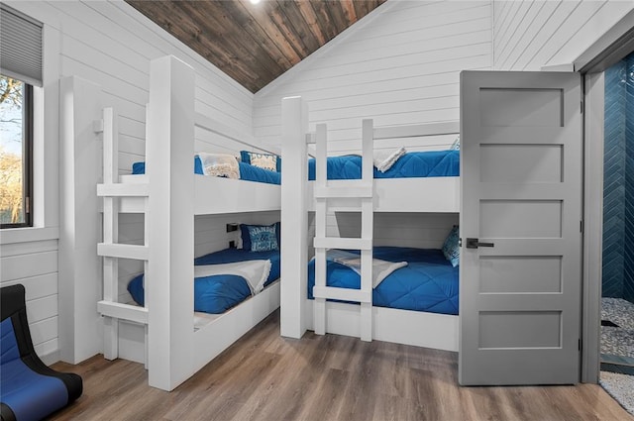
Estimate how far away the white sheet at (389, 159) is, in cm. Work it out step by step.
Edge pixels: (373, 153), (405, 153)
True size ≈ 23.2 cm
Apparent size = 405 - 373 = 32 px
Focal length ≈ 310 px
Distance from the camera = focal length × true size / apparent size = 310 × 23.2 / 32 = 224.8 cm
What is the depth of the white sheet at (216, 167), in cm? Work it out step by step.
Edge pixels: (201, 163), (239, 167)
True size ≈ 26.9 cm
Apparent size = √((239 - 201)² + (167 - 163)²) = 38 px
Distance from the camera = focal length × true size / apparent size = 310 × 26.9 / 38 = 219.4 cm
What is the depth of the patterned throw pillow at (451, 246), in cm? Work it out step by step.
Edge pixels: (453, 225), (453, 267)
True size ≈ 38.3 cm
Apparent size = 267 - 225 = 42 px
Distance from the camera = focal length × true size / apparent size = 310 × 38.3 / 42 = 282.7 cm
